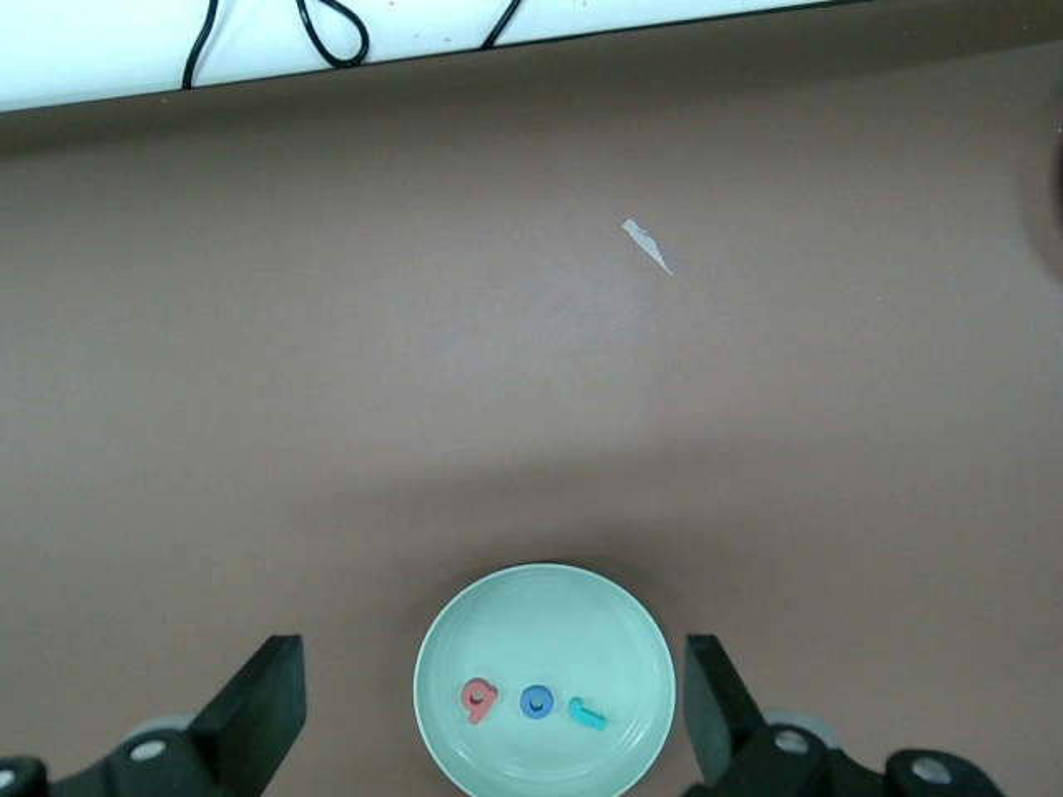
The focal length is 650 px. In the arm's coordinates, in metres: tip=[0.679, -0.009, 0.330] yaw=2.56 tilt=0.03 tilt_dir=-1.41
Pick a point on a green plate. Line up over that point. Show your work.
Green plate: pixel (540, 623)
Where the gripper would land: (534, 457)
Offset right in the image: about 0.003 m
Offset up in the image: about -0.130 m
Image right, in the arm's axes = (cos(yaw), sin(yaw)) = (cos(2.56), sin(2.56)) = (-0.836, 0.549)
Image up, in the arm's axes = (-sin(yaw), cos(yaw)) = (-0.549, -0.836)
Move = offset right * image right + offset up * image up = 0.003 * (-0.836, 0.549) + (-0.130) * (-0.549, -0.836) = (0.069, 0.110) m
New position = tip + move = (0.679, -0.009) + (0.069, 0.110) = (0.748, 0.101) m
Length of the move = sqrt(0.069^2 + 0.110^2) = 0.130 m
Lined up before the move (within 0.02 m)? 0.130 >= 0.02, so no
